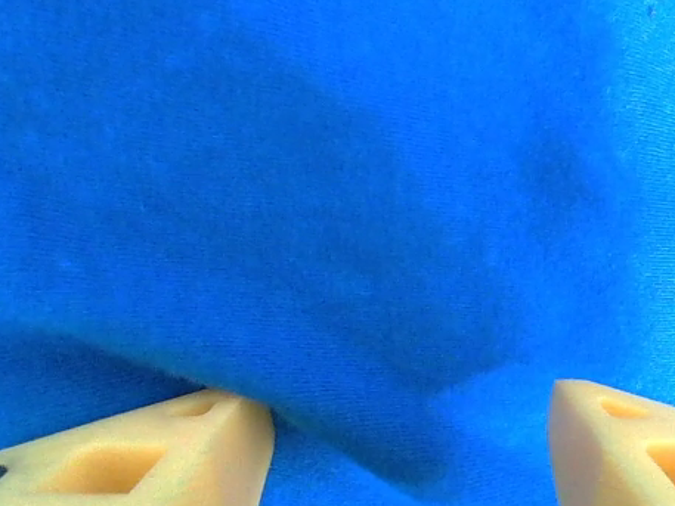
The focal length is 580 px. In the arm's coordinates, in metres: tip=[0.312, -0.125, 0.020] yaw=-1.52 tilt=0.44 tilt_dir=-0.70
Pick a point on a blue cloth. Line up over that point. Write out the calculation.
Blue cloth: pixel (368, 136)
Where the gripper would land: (401, 407)
Offset right in the picture ≈ -0.006 m
Offset up in the picture ≈ 0.044 m
Picture right, in the arm's axes = (cos(yaw), sin(yaw)) = (cos(-1.52), sin(-1.52)) = (0.051, -0.999)
Picture up, in the arm's axes = (-sin(yaw), cos(yaw)) = (0.999, 0.051)
Move = offset right * picture right + offset up * picture up = -0.006 * (0.051, -0.999) + 0.044 * (0.999, 0.051) = (0.044, 0.008) m
New position = tip + move = (0.312, -0.125) + (0.044, 0.008) = (0.356, -0.117) m
Length of the move = sqrt(0.044^2 + 0.008^2) = 0.045 m
Lined up before moving (within 0.02 m)? 0.045 >= 0.02, so no
